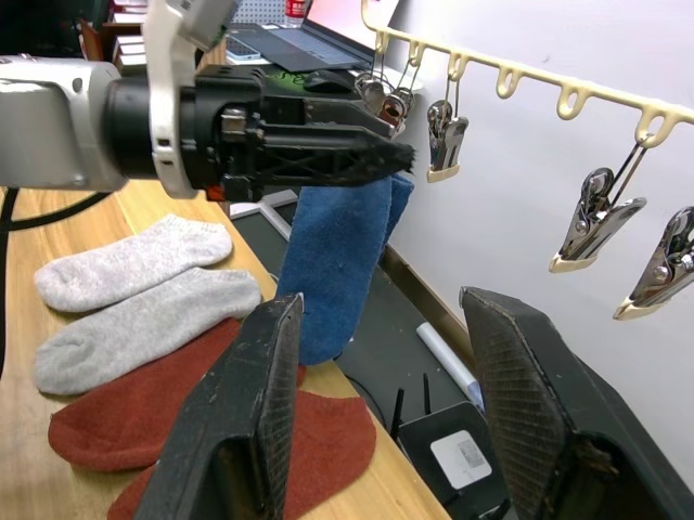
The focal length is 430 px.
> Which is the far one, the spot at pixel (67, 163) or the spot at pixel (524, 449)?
the spot at pixel (67, 163)
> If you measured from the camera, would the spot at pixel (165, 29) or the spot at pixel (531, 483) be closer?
the spot at pixel (531, 483)
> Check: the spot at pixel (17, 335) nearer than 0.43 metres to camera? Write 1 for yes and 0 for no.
1
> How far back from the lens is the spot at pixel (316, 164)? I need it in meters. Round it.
0.19 metres
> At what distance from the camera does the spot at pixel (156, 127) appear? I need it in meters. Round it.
0.18 metres
